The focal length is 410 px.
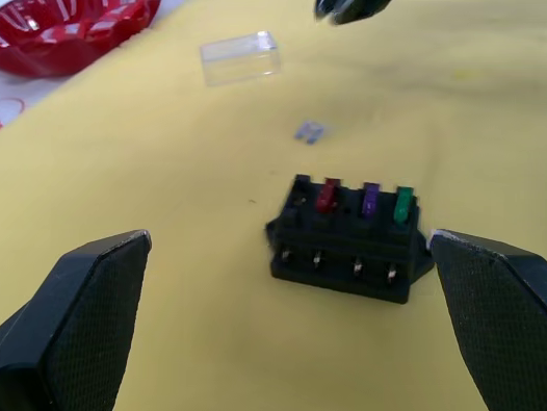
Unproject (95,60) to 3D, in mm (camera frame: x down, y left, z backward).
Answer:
(-151, 186, -416)

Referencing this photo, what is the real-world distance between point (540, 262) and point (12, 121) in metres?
0.405

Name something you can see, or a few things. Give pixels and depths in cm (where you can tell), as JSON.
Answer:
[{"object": "clear cover", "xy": [241, 56]}, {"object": "green fuse", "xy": [404, 205], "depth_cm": 17.7}]

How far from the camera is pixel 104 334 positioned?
0.071m

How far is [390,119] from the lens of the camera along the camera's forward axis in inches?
11.22

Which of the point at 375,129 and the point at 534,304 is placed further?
the point at 375,129

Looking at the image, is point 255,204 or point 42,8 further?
point 42,8

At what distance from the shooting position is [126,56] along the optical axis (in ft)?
1.405

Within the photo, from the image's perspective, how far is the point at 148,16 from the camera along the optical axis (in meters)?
0.444

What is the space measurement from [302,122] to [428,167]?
9.5 cm

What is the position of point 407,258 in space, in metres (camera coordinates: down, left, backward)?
(0.022, -0.056, -0.175)

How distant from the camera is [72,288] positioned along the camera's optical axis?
0.213 feet

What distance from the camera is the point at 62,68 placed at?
0.414 metres

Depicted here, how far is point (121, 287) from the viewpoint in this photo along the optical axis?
3.13 inches

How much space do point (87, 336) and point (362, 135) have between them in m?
0.237

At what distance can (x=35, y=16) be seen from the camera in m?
0.496

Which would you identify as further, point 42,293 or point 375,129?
point 375,129

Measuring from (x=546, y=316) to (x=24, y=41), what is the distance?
57.8 centimetres
